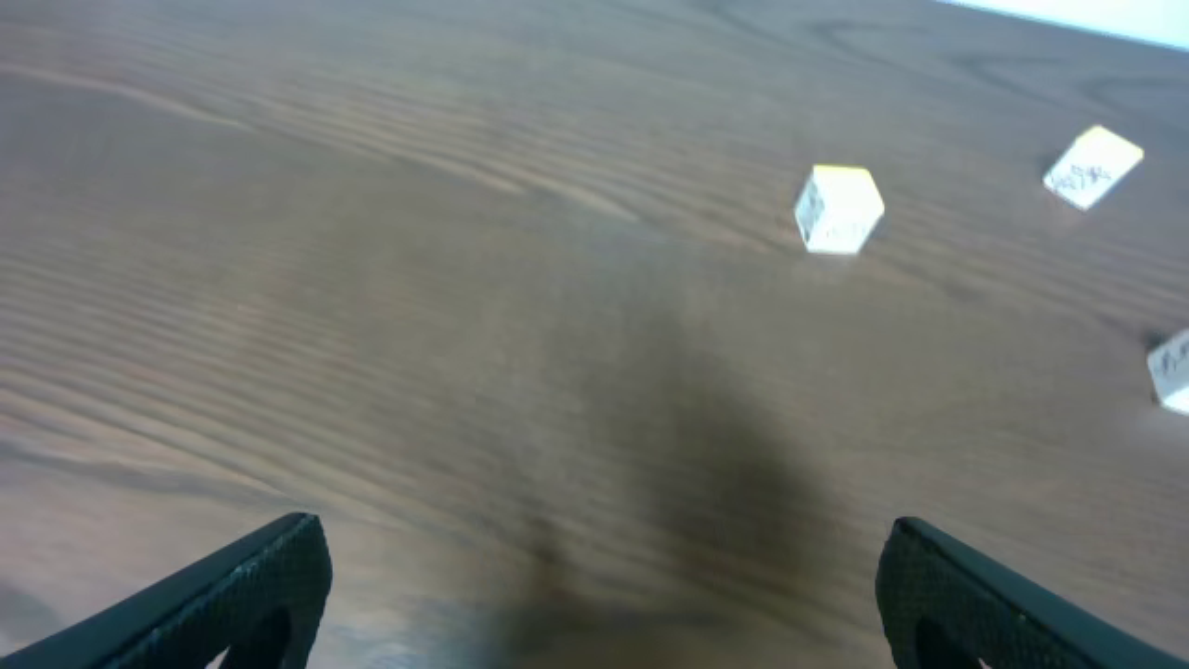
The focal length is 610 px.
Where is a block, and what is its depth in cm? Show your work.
Position in the image: (1100, 158)
Endpoints: (1072, 146), (1112, 186)
Apparent span = sqrt((1112 - 1072)^2 + (186 - 146)^2) = 57 px
Physical span: about 3.2 cm
Distance = focal length * physical span / apparent span = 610 * 3.2 / 57 = 34.2 cm
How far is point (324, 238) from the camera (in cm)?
29.1
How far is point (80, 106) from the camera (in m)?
0.33
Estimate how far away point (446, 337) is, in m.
0.27
